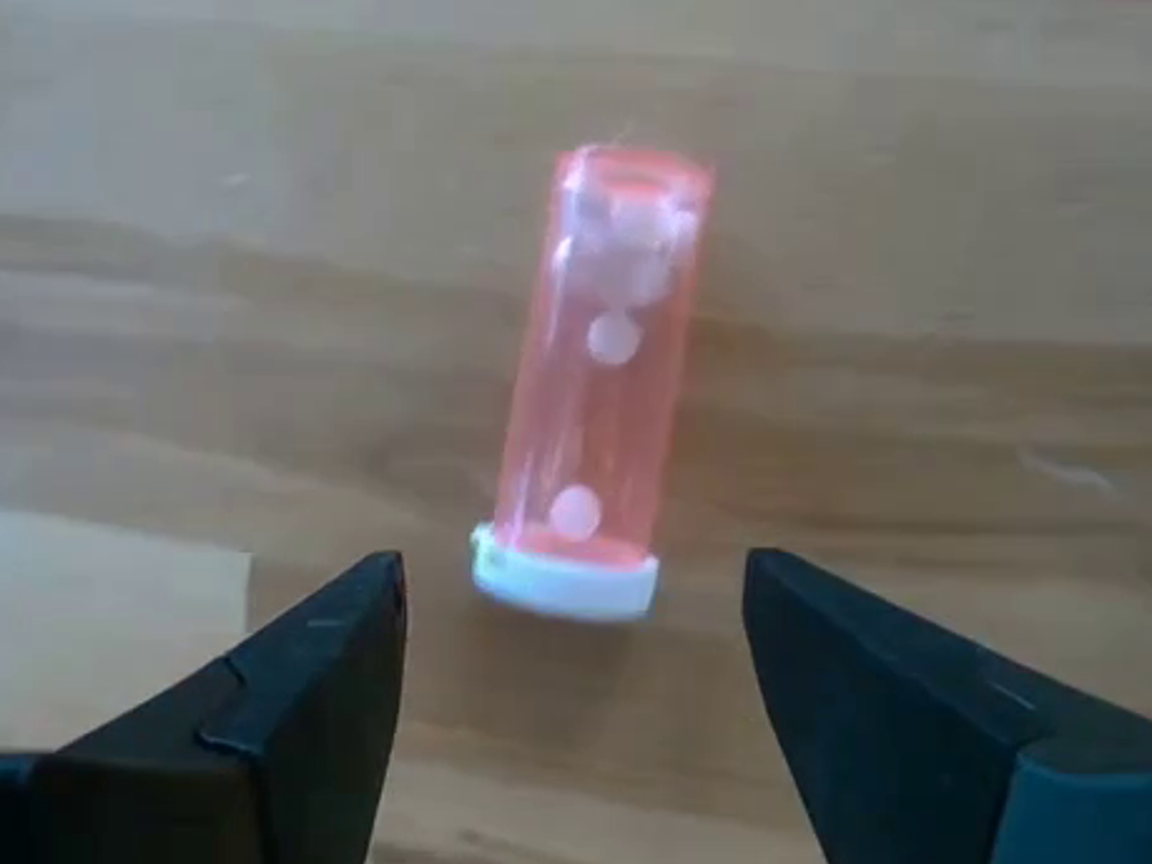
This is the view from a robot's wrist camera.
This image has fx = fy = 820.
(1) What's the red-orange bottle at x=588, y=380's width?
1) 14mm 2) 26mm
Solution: 2
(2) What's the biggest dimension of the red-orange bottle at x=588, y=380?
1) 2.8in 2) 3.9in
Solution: 1
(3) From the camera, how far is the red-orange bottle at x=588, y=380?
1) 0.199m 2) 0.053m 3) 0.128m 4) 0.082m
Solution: 3
